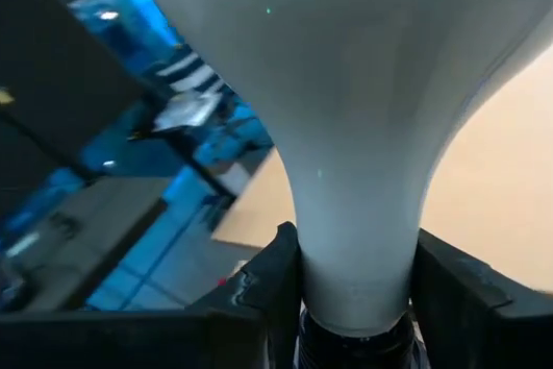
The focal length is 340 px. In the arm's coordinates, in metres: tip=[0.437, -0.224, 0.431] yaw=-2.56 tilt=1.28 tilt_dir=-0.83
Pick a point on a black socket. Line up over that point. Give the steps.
Black socket: pixel (355, 342)
Spot straight below the gripper: below the picture
Offset right in the picture ~ -0.006 m
Offset up in the picture ~ -0.029 m (as if seen from straight overhead; perspective puts the point's pixel above the landing spot)
Picture right, in the arm's axes = (cos(yaw), sin(yaw)) = (cos(-2.56), sin(-2.56)) = (-0.836, -0.549)
Picture up, in the arm's axes = (-sin(yaw), cos(yaw)) = (0.549, -0.836)
Move = offset right * picture right + offset up * picture up = -0.006 * (-0.836, -0.549) + (-0.029) * (0.549, -0.836) = (-0.011, 0.028) m
Goal = tip + move = (0.437, -0.224) + (-0.011, 0.028) = (0.426, -0.196) m
Distance to move = sqrt((-0.011)**2 + 0.028**2) = 0.030 m
Already lined up (within 0.02 m)? 0.030 >= 0.02, so no
